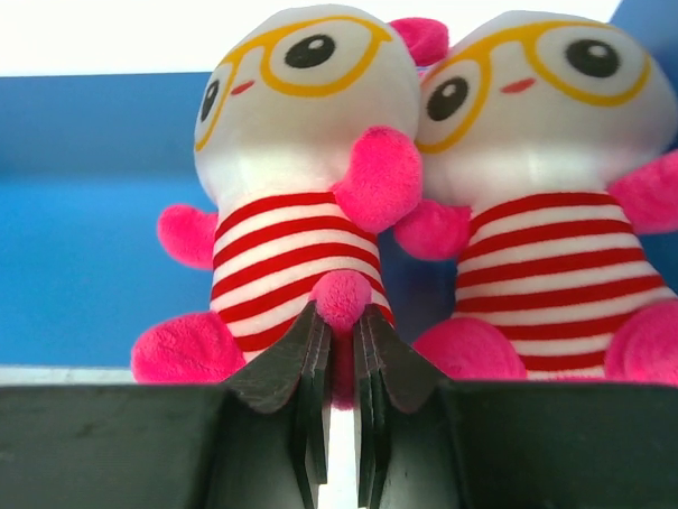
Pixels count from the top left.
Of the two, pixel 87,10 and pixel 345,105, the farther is pixel 87,10.
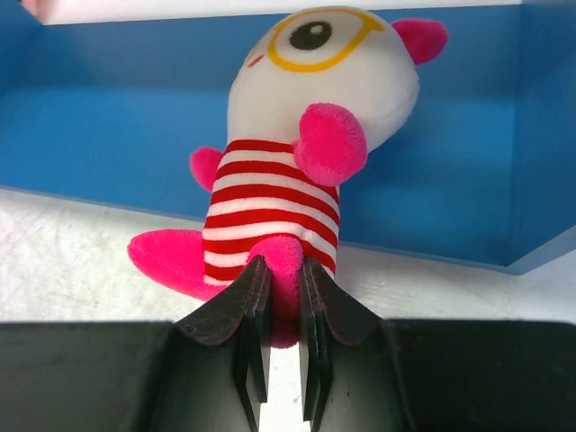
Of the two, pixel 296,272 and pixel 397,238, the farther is pixel 397,238.
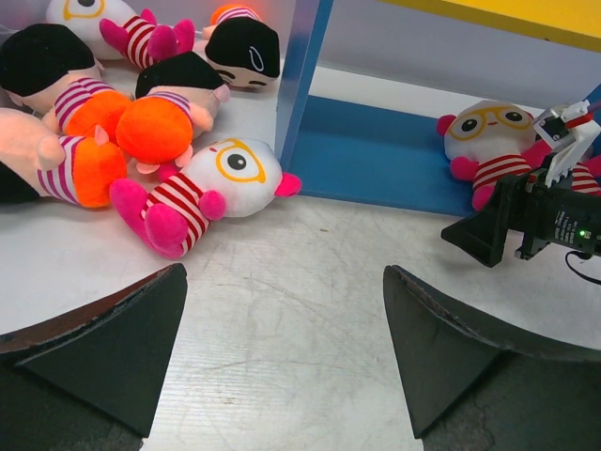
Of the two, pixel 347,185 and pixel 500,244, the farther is pixel 347,185.
